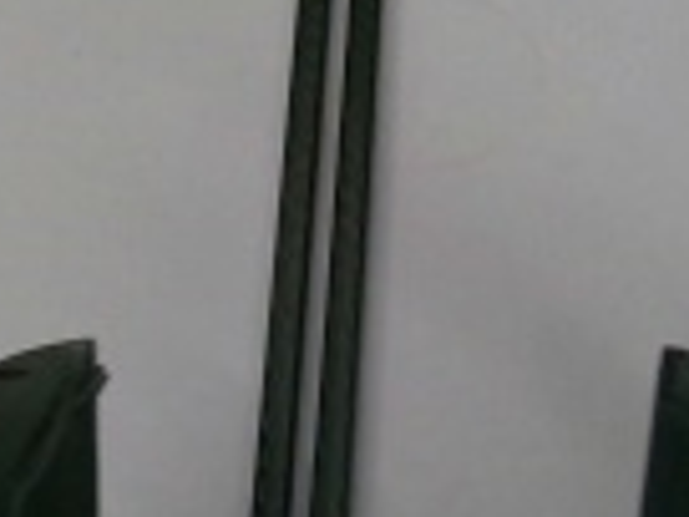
Estimate depth: the surface at (610,255). In millimeters, please. Spell it out. Answer: one hundred sixty millimetres
Of the surface at (412,43) and the surface at (255,281), which sits deeper in the scene? Answer: the surface at (412,43)
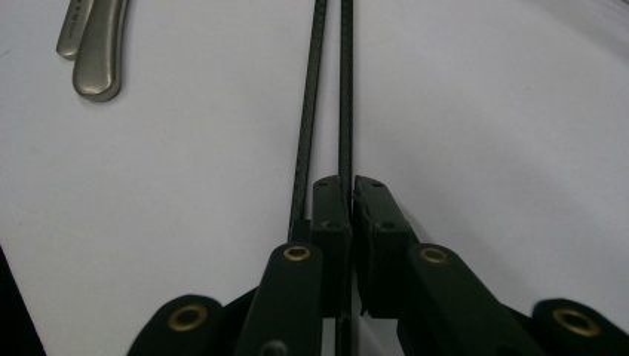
Estimate depth: the surface at (261,123). In millimeters, please. Spell it out. Answer: one hundred twenty-five millimetres
Of the surface at (401,37) and the surface at (160,208), which sits deeper in the scene? Answer: the surface at (401,37)
